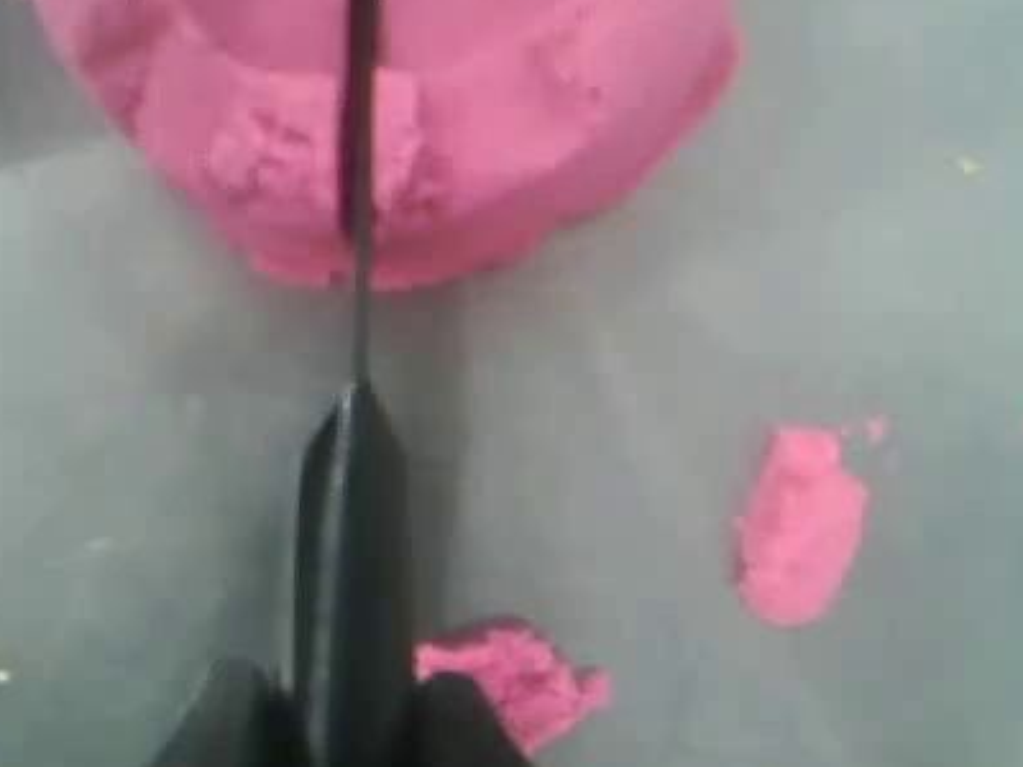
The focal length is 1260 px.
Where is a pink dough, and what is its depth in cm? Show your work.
Location: (806, 504)
Edges: (764, 616), (837, 439)
Size in pixels = √((837 − 764)² + (616 − 439)²) = 191 px
Real size ≈ 2.1 cm
Distance from the camera = focal length × real size / size in pixels = 1260 × 2.1 / 191 = 13.9 cm
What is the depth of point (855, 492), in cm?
13.6
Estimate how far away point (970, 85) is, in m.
0.133
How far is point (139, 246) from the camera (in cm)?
13.4
